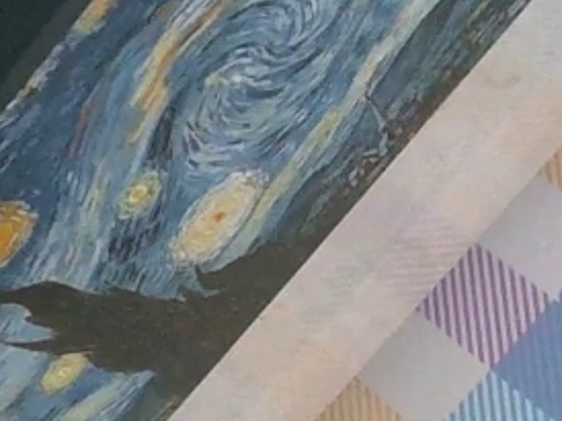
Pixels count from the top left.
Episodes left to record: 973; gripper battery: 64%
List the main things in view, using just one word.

Painting

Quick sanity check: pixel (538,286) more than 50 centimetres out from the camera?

Yes

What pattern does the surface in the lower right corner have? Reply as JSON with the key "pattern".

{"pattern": "checked"}

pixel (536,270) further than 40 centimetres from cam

Yes

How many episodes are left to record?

973 episodes

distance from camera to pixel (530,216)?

81.4 centimetres

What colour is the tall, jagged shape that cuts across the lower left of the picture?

Dark brown

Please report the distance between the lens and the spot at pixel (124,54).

10.3 centimetres

